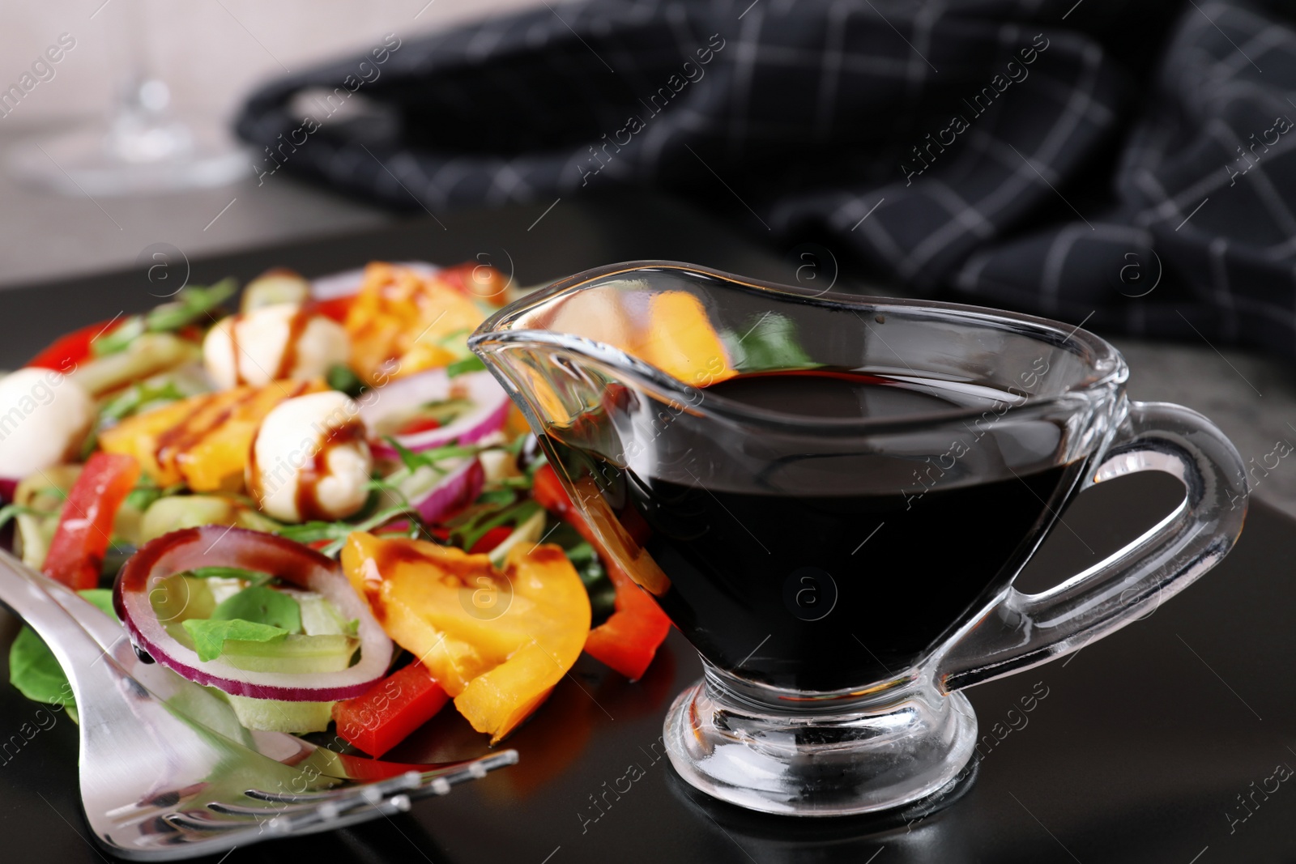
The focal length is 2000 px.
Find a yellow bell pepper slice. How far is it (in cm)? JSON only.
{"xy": [477, 619], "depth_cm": 37.4}
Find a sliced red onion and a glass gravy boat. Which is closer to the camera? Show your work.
Sliced red onion: pixel (261, 561), depth: about 39.2 cm
Glass gravy boat: pixel (846, 508), depth: about 32.5 cm
Depths: 32.5 < 39.2
Closer: glass gravy boat
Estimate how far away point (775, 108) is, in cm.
69.9
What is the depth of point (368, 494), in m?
0.442
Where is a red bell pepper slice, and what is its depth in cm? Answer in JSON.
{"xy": [630, 600], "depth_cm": 39.6}
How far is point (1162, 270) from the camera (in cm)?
61.9
